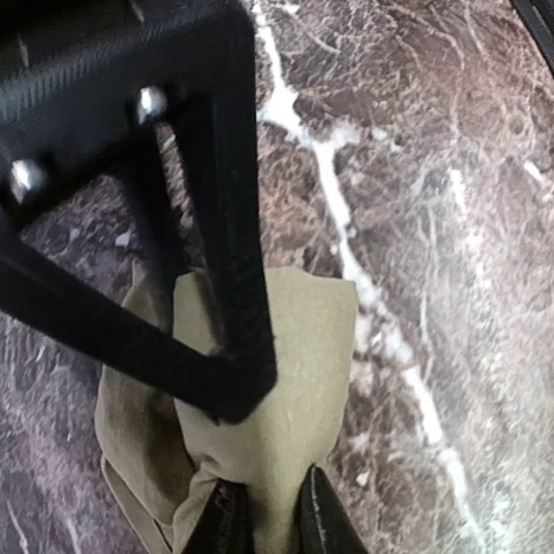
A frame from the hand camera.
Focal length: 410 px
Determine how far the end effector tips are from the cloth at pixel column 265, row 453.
1.9 cm
